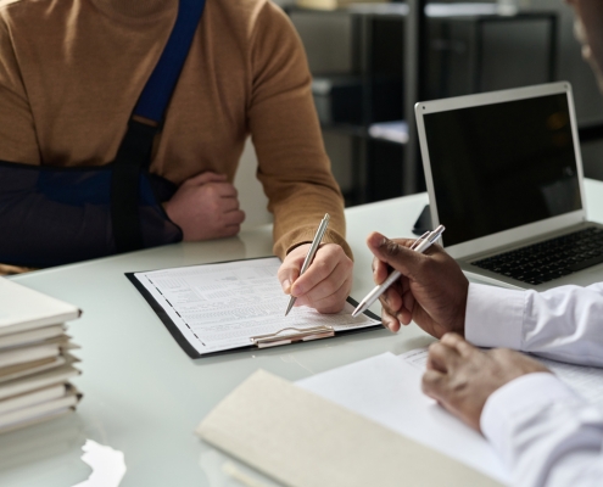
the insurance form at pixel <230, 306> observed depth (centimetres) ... 137.8
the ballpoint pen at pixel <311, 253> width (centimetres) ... 0.8
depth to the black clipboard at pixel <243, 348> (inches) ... 50.1
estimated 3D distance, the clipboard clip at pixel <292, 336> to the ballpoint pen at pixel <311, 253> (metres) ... 0.147
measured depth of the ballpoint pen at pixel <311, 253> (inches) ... 55.2
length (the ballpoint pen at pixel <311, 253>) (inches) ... 5.5
